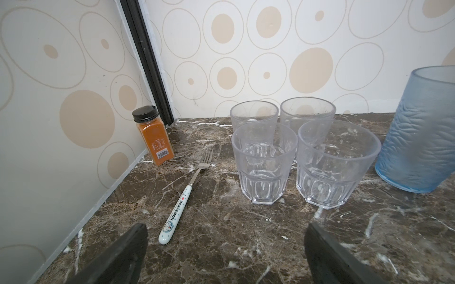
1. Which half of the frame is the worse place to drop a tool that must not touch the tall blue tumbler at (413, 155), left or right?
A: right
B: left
A: right
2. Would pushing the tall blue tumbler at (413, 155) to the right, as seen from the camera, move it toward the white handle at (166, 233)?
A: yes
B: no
B: no
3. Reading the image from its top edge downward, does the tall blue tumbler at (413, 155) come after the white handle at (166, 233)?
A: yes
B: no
B: no
